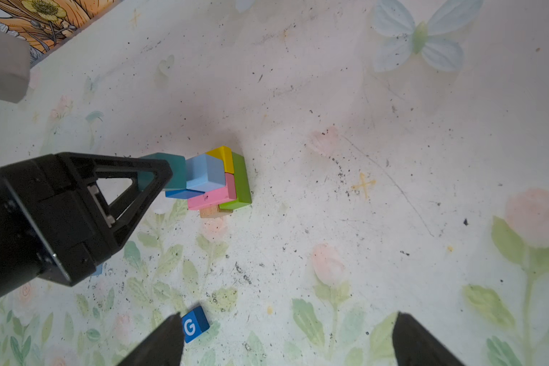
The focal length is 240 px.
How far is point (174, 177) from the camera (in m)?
0.237
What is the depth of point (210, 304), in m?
0.316
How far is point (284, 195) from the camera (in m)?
0.292
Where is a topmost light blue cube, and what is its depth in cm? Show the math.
Location: (205, 172)
Edges: (186, 174), (224, 172)
Size in the image = sqrt((224 - 186)^2 + (174 - 172)^2) = 38 px
Actual size: about 3.8 cm
Distance = focal length * actual size / size in the image = 240 * 3.8 / 38 = 24.0 cm
